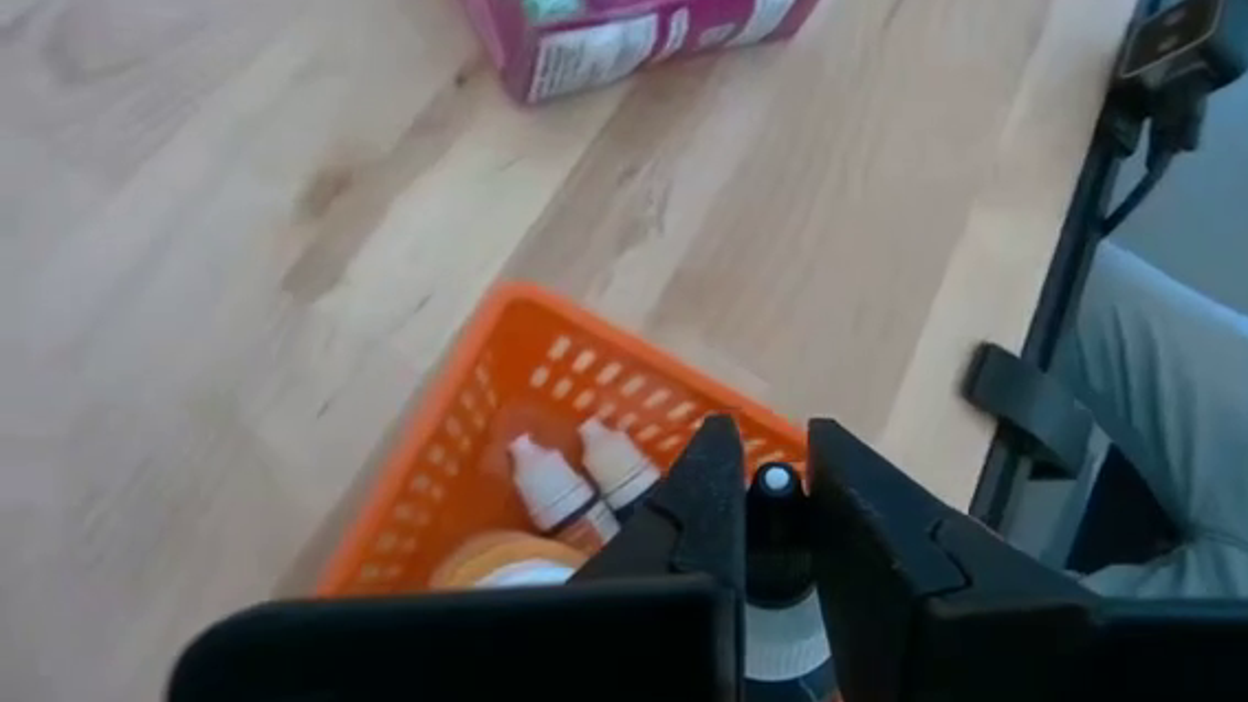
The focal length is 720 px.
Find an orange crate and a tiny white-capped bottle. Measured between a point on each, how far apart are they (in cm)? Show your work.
Orange crate: pixel (544, 368), depth ~ 18.4 cm
Tiny white-capped bottle: pixel (568, 511), depth ~ 18.7 cm
Difference across the image ~ 3.8 cm
Depth difference = 18.7 - 18.4 = 0.3 cm
Distance = sqrt(difference across the image**2 + depth difference**2) = sqrt(3.8**2 + 0.3**2) = 3.8 cm
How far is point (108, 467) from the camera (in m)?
0.174
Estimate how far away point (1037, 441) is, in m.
0.266
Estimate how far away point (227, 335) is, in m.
0.190
